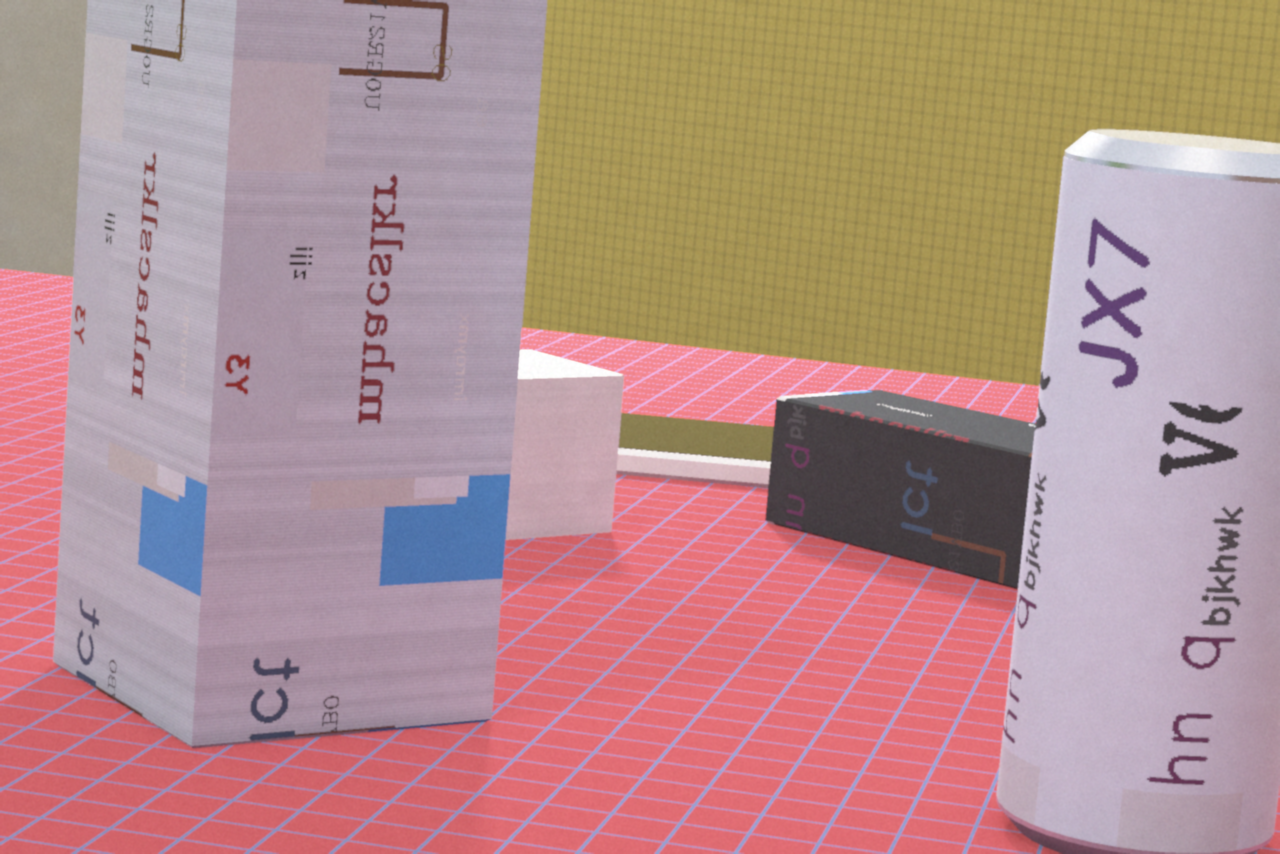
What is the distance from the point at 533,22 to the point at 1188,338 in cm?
14.8

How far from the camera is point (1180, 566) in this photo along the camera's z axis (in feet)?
1.793

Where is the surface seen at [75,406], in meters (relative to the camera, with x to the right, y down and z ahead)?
(-0.118, -0.004, 0.628)

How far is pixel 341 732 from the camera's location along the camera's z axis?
605 mm

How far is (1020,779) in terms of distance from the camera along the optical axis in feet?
1.867

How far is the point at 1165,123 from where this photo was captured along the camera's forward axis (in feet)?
13.923

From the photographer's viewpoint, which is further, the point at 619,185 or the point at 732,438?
the point at 619,185

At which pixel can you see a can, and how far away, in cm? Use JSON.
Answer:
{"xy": [1153, 509], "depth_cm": 54.6}

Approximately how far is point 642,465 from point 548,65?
4.009 m

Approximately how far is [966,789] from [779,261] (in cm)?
405.9

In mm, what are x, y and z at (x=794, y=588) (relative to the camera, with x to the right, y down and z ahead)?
(40, 42, 779)

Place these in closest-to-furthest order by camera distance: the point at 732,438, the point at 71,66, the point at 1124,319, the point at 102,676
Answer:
1. the point at 1124,319
2. the point at 102,676
3. the point at 732,438
4. the point at 71,66

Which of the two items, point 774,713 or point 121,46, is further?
point 774,713

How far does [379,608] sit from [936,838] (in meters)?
0.121

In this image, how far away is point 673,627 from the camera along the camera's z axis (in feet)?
2.376

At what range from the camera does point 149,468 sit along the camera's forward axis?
0.599m

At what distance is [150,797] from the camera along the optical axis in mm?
553

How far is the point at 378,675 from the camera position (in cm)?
60.7
